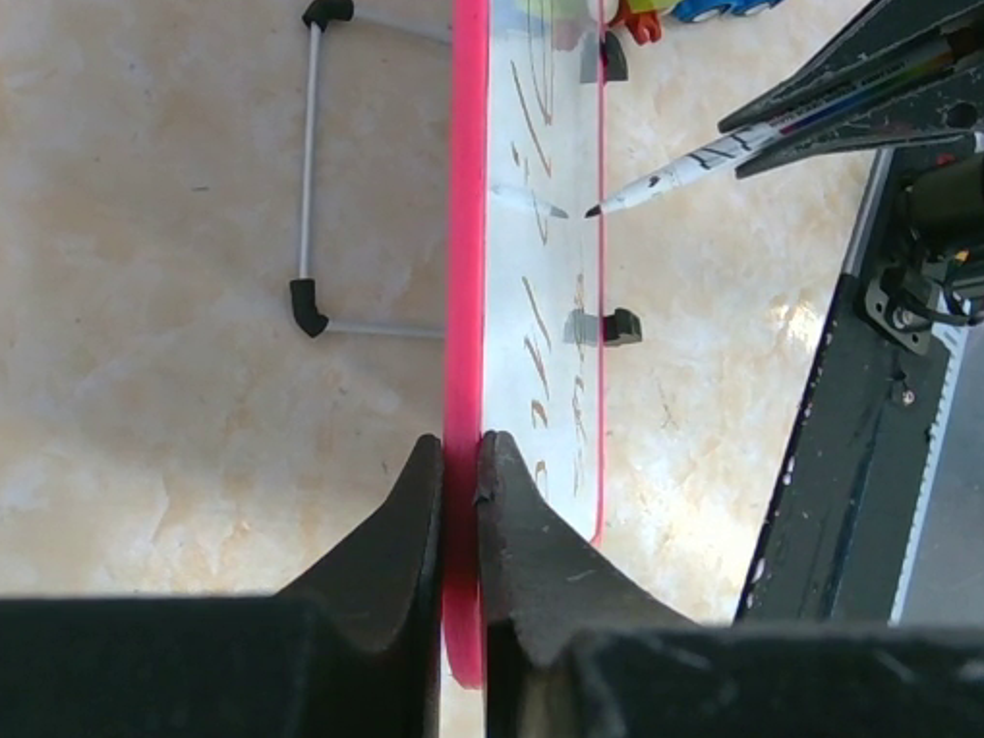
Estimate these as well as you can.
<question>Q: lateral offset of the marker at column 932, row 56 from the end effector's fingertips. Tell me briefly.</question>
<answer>My estimate is 5.3 inches to the right.</answer>
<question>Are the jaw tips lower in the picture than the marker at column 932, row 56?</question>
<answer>Yes.</answer>
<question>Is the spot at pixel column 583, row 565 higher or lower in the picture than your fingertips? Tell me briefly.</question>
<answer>In the picture, the spot at pixel column 583, row 565 appears lower than the fingertips.</answer>
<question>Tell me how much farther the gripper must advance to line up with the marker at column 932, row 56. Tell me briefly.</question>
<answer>Approx. 5.4 inches.</answer>
